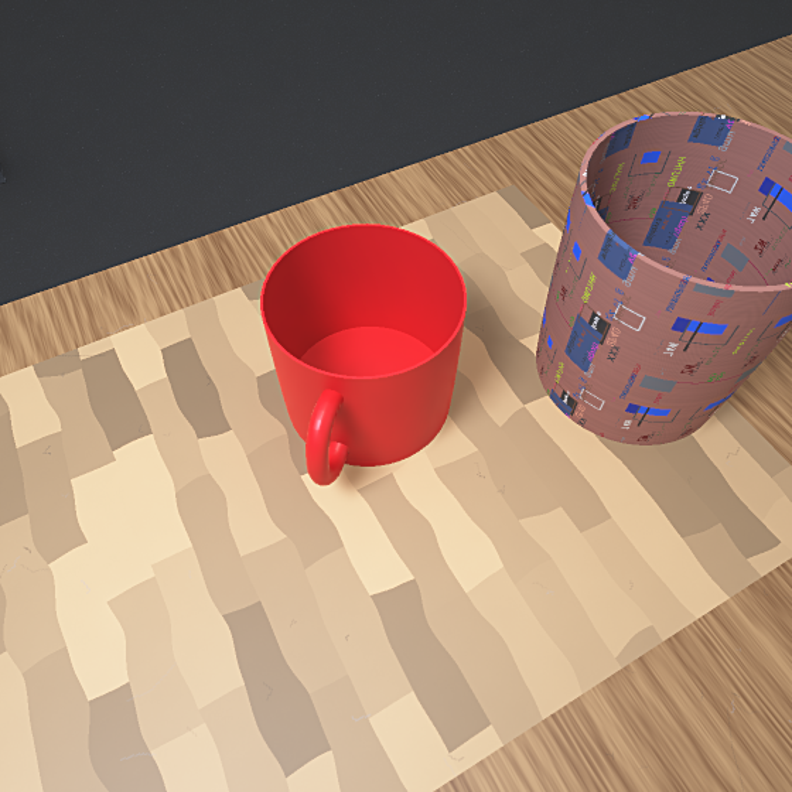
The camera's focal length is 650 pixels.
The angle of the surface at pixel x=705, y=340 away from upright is 1°.
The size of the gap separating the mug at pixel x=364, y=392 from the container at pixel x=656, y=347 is 4.6 cm.
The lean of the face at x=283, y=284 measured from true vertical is 0°.
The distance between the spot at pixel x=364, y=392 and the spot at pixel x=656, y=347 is 12.5 cm.
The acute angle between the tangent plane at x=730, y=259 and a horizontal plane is 88°.
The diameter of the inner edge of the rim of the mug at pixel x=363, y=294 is 9.1 cm.
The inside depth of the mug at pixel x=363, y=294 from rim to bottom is 7.6 cm.
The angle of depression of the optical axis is 57°.
